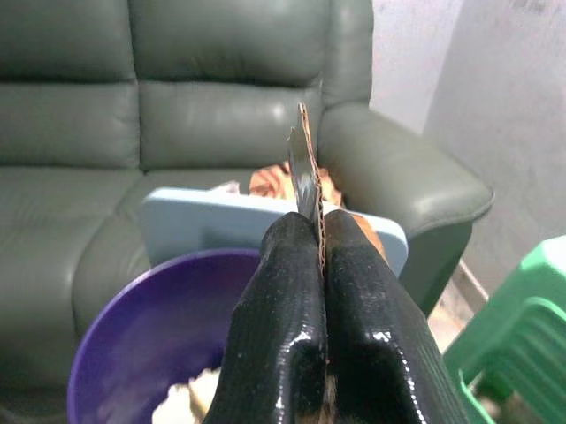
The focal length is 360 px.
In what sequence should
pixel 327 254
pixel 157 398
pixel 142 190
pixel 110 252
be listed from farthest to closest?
pixel 142 190 → pixel 110 252 → pixel 157 398 → pixel 327 254

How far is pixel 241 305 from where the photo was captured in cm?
6.1

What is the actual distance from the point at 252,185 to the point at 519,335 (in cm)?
61.7

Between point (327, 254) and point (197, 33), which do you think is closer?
point (327, 254)

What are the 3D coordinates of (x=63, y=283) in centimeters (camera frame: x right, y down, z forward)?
(-40.2, 13.8, 65.4)

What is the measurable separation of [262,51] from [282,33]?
74 mm

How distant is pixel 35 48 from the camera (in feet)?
3.046

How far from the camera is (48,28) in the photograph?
917mm

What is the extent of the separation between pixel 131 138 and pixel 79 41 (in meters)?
0.274

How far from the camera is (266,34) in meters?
0.968

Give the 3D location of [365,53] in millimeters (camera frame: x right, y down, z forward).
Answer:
(256, -479, 1109)

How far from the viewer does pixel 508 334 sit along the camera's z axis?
0.585 metres

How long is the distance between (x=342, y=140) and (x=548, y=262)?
1.855 feet

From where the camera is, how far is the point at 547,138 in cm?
92.2

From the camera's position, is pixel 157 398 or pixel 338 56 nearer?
pixel 157 398

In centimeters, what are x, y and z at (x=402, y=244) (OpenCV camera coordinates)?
(15.7, 4.8, 47.1)

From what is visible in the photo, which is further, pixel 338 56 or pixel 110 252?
pixel 338 56

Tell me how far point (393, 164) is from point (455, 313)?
70.1 centimetres

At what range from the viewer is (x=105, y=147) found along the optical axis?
99.5 centimetres

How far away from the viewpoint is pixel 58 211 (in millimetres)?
844

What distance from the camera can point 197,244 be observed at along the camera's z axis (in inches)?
20.02

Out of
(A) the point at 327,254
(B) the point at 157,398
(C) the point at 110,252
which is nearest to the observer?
(A) the point at 327,254

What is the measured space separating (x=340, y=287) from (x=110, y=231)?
805 mm
